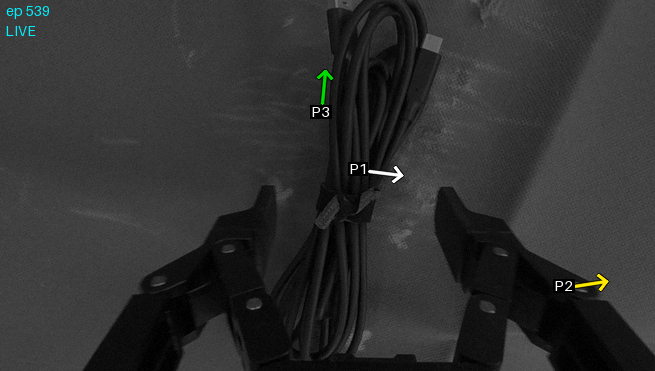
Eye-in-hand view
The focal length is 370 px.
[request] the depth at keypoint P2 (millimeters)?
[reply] 195 millimeters
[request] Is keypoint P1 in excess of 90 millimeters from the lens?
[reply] yes
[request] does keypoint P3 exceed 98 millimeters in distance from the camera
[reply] yes
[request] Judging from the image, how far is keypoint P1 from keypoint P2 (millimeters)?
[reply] 128 millimeters
